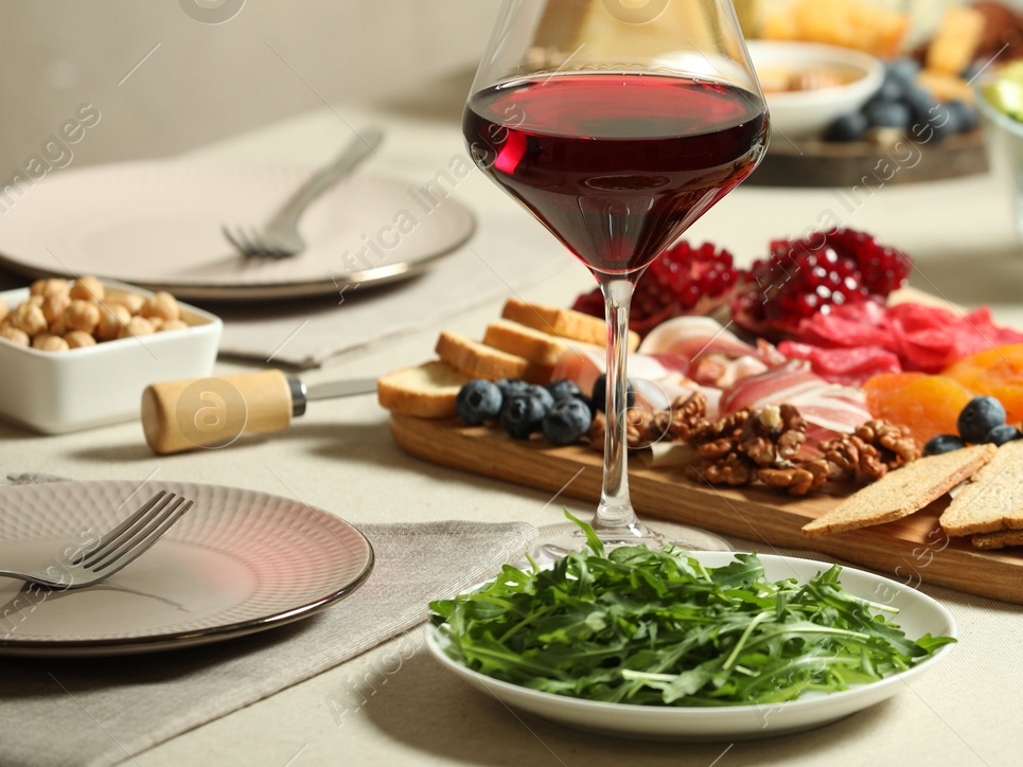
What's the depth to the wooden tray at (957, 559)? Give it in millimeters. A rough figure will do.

919 mm

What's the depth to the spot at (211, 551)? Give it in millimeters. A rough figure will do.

893 mm

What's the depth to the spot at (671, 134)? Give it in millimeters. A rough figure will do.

872 mm

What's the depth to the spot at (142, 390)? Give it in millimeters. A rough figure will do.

1044 mm

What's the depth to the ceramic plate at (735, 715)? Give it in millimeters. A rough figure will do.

804 mm

